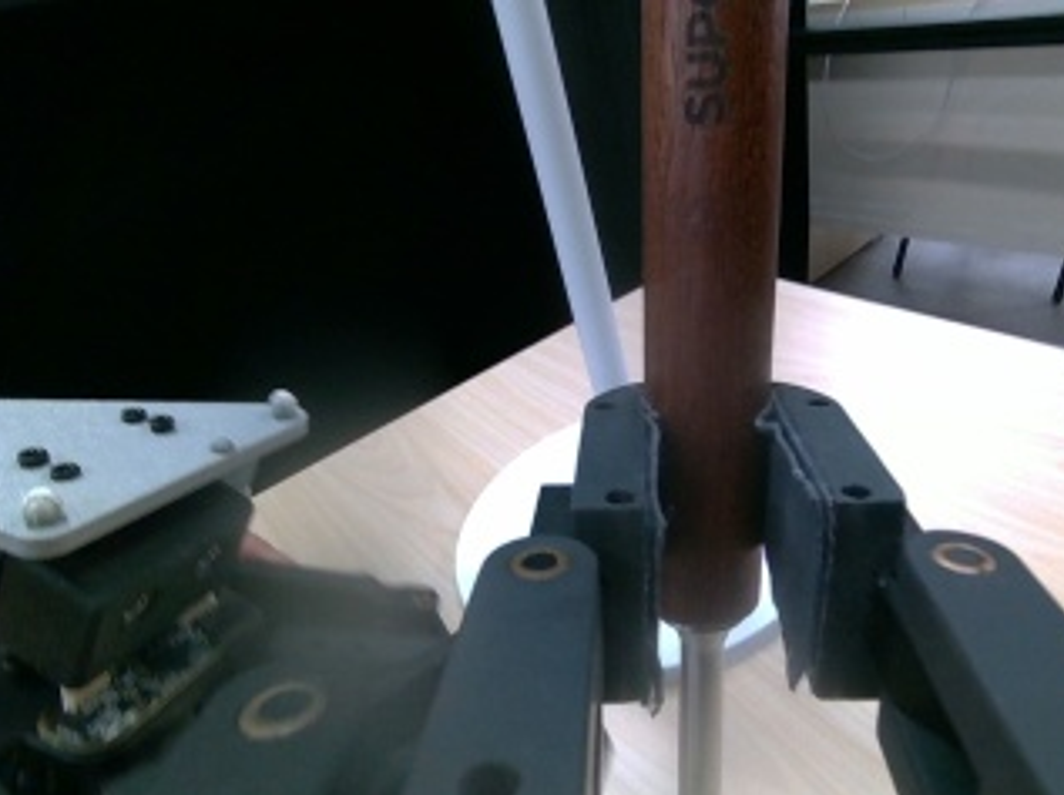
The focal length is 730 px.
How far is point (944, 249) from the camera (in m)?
1.985
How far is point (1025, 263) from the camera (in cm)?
183.7
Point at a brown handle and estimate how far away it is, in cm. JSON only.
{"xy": [713, 41], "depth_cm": 8.0}
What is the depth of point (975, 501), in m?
0.369
